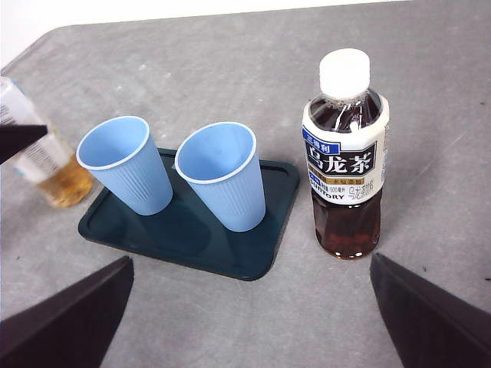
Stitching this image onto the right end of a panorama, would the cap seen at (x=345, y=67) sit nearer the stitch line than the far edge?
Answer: No
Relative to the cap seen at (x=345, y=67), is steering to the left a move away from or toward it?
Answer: Away from
